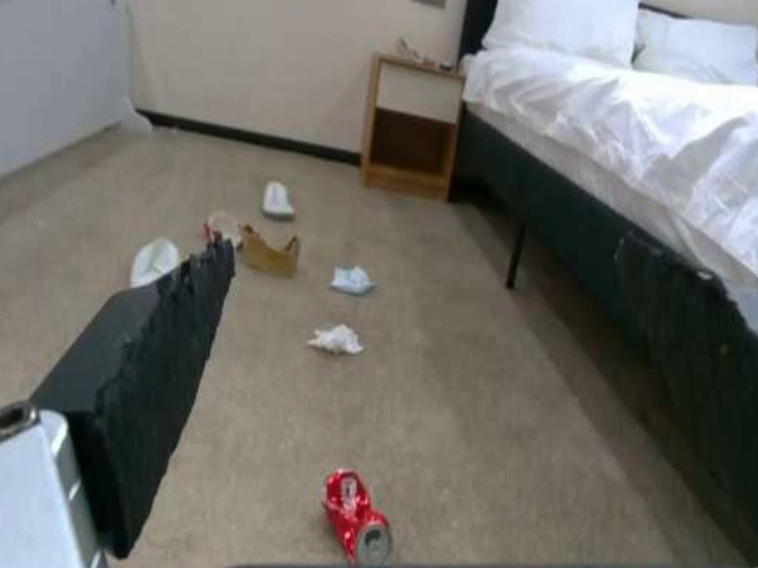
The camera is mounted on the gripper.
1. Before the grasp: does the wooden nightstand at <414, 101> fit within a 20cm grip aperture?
no
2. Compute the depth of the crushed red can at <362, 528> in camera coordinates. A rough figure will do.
~62cm
